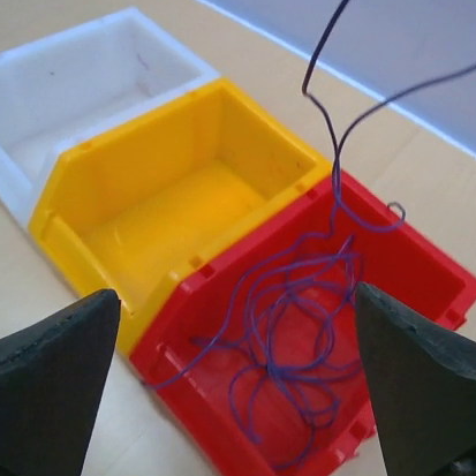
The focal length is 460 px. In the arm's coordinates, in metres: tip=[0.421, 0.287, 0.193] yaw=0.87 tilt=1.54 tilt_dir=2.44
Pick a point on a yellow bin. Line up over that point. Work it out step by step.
Yellow bin: at (142, 203)
Going straight down, the gripper lands at: (219, 413)
Error right in the image ≈ -0.067 m
Error up in the image ≈ 0.174 m
Image right, in the arm's axes = (cos(yaw), sin(yaw)) = (cos(0.87), sin(0.87)) = (0.645, 0.764)
Image up, in the arm's axes = (-sin(yaw), cos(yaw)) = (-0.764, 0.645)
Move = error right × image right + error up × image up = -0.067 × (0.645, 0.764) + 0.174 × (-0.764, 0.645) = (-0.176, 0.061) m
New position = tip + move = (0.421, 0.287) + (-0.176, 0.061) = (0.245, 0.348) m
Length of the move = √((-0.176)² + 0.061²) = 0.186 m
Lined up before moving (within 0.02 m)? 0.186 ≥ 0.02, so no
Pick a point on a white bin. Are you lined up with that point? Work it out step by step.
White bin: at (45, 96)
Going straight down, the gripper lands at: (219, 413)
Error right in the image ≈ -0.155 m
Error up in the image ≈ 0.252 m
Image right, in the arm's axes = (cos(yaw), sin(yaw)) = (cos(0.87), sin(0.87)) = (0.645, 0.764)
Image up, in the arm's axes = (-sin(yaw), cos(yaw)) = (-0.764, 0.645)
Move = error right × image right + error up × image up = -0.155 × (0.645, 0.764) + 0.252 × (-0.764, 0.645) = (-0.293, 0.044) m
New position = tip + move = (0.421, 0.287) + (-0.293, 0.044) = (0.128, 0.331) m
Length of the move = √((-0.293)² + 0.044²) = 0.296 m
Lined up (within 0.02 m)? 0.296 ≥ 0.02, so no
